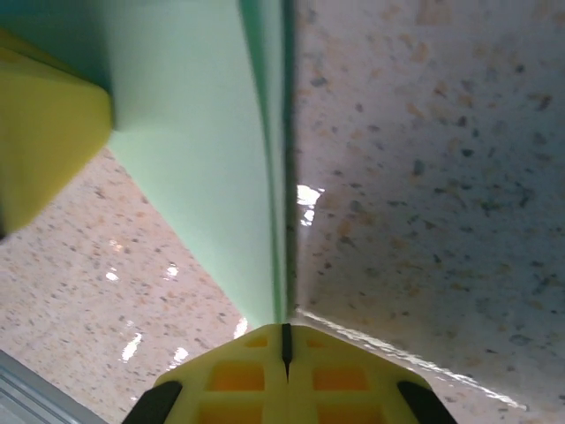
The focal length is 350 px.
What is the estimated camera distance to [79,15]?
0.086 metres

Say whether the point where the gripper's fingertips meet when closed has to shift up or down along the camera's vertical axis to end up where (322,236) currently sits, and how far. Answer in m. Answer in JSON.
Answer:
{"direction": "up", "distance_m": 0.030}

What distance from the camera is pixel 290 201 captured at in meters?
0.085

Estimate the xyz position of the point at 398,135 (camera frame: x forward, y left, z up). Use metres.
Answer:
(0.067, -0.022, 0.016)

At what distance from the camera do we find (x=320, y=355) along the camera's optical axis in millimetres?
72

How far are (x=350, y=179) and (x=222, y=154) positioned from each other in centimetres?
3.2

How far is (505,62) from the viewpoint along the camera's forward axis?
5.5cm

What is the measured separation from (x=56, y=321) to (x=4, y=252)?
0.044 metres

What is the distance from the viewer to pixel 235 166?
86 mm

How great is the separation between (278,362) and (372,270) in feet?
0.102

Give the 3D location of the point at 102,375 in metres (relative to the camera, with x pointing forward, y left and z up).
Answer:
(0.188, 0.099, -0.088)

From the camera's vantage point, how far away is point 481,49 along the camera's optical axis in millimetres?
56

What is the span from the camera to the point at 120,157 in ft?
0.342

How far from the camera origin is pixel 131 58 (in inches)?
3.32

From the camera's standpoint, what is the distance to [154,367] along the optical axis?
156mm

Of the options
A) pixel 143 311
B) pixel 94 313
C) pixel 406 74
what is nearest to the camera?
pixel 406 74

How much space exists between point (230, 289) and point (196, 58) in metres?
0.066

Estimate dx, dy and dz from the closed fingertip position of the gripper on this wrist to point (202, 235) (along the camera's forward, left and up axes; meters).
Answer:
(0.009, 0.025, 0.029)

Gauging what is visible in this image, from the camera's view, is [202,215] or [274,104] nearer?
[274,104]

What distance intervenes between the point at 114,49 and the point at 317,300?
8.3 cm

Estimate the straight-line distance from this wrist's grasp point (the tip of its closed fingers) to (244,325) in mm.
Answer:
25

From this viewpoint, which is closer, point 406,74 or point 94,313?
point 406,74

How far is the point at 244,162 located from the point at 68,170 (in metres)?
0.043

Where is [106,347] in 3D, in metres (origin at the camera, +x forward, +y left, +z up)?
(0.169, 0.088, -0.065)

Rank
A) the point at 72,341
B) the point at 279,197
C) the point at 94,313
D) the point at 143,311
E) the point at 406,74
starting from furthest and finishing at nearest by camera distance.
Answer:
the point at 72,341 → the point at 94,313 → the point at 143,311 → the point at 279,197 → the point at 406,74

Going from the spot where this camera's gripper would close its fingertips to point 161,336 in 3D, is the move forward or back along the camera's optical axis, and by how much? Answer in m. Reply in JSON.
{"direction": "forward", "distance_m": 0.048}
